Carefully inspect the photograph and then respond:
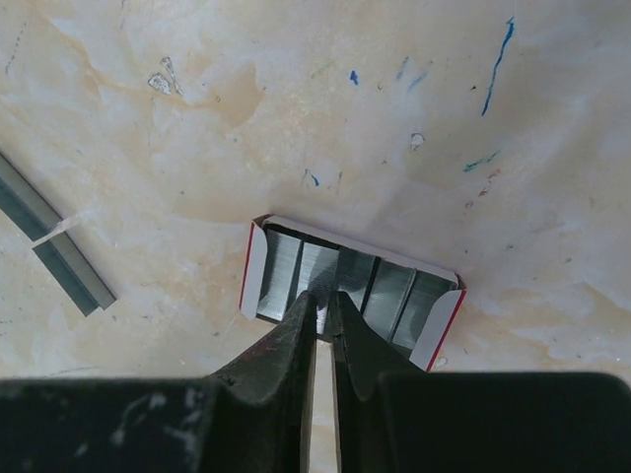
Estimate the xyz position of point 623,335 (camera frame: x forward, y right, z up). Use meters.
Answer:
(0.135, 0.102, -0.033)

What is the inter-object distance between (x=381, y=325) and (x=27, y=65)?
0.15m

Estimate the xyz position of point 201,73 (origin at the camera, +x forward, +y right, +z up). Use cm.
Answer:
(13.5, -3.5, 5.1)

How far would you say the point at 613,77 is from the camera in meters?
0.10

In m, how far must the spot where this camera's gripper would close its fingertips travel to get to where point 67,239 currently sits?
0.11

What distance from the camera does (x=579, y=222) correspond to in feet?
0.40

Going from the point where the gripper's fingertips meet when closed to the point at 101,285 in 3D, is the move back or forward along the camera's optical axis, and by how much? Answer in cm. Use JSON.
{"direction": "forward", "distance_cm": 3.8}

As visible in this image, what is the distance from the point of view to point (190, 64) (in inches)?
5.30

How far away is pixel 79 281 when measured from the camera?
0.18 m

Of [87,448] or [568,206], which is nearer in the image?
[87,448]

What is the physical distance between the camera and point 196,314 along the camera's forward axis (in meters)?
0.18

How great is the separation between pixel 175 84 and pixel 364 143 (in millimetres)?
64

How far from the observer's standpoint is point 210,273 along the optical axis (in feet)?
0.56

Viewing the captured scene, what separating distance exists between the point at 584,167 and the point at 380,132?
5.9 centimetres

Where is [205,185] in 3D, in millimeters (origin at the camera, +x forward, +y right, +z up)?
(152, -38, 18)

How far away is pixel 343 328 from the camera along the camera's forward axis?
105 mm

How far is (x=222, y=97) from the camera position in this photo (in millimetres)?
136

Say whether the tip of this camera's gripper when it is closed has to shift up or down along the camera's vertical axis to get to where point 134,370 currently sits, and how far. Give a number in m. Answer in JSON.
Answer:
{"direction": "down", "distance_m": 0.043}

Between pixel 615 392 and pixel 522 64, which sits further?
pixel 522 64

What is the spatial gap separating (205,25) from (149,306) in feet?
0.38

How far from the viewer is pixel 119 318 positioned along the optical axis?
0.640 feet

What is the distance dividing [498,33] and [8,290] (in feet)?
0.76

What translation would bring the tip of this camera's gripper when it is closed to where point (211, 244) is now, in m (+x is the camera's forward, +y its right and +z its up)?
(0.014, -0.043, 0.018)

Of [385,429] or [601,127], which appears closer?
[385,429]

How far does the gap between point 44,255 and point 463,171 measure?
0.552ft

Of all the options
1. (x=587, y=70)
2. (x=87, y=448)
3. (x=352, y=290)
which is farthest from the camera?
(x=352, y=290)

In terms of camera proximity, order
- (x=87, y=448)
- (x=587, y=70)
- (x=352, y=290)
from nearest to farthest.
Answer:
(x=87, y=448) < (x=587, y=70) < (x=352, y=290)
